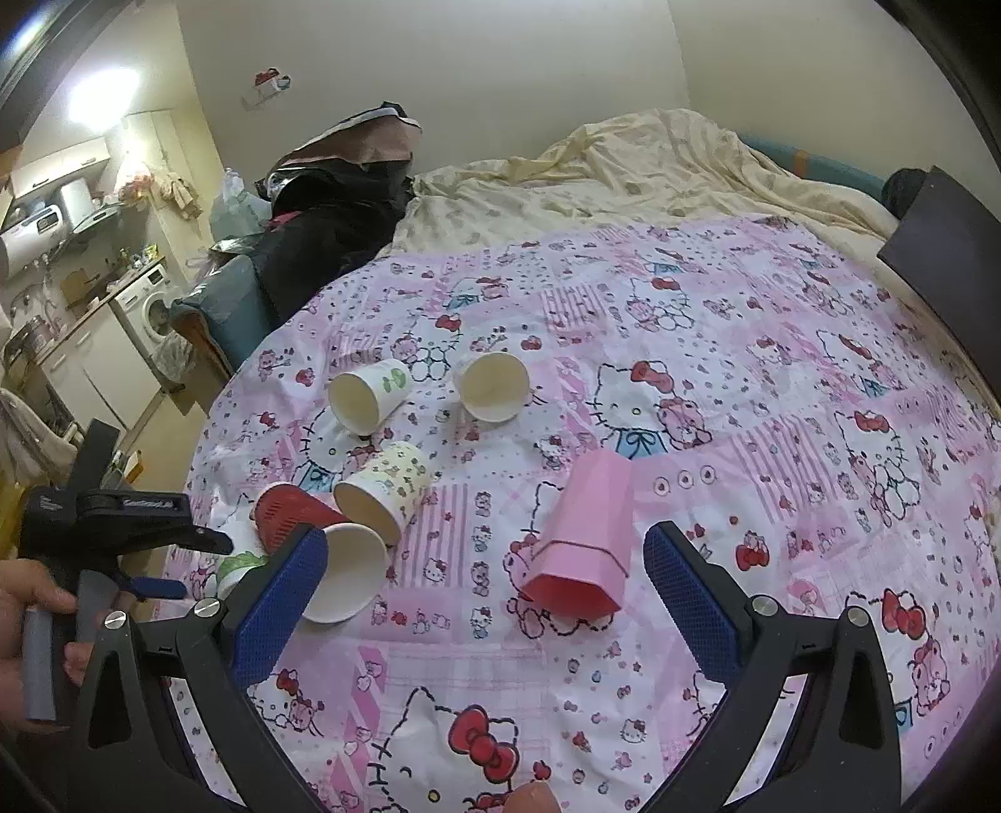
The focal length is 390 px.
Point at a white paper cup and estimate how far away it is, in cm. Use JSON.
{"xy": [363, 396], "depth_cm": 38.1}
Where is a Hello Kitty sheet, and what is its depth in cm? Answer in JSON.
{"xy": [787, 413], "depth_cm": 29.1}
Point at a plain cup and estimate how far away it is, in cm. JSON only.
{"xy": [352, 580], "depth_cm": 27.8}
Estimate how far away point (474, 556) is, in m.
0.295
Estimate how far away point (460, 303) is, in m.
0.586
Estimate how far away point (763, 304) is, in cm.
42.7
